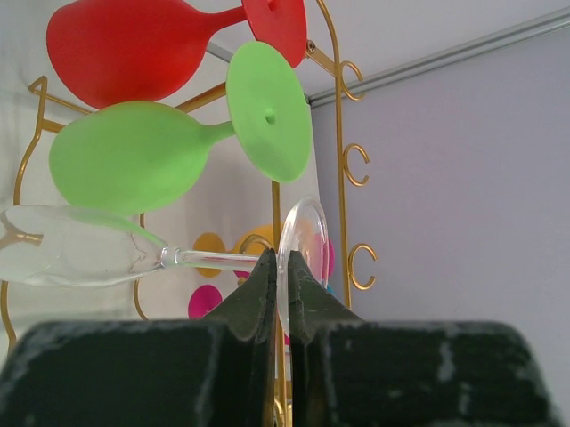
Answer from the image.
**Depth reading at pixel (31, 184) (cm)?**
approx. 38.0 cm

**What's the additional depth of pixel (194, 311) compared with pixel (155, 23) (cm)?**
approx. 32.4 cm

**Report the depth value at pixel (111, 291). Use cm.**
approx. 44.1 cm

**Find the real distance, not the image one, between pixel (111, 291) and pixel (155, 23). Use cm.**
approx. 34.3 cm

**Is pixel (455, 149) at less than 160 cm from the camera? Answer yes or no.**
yes

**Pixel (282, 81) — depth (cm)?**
approx. 19.8 cm

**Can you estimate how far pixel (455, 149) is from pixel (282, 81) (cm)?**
approx. 72.2 cm

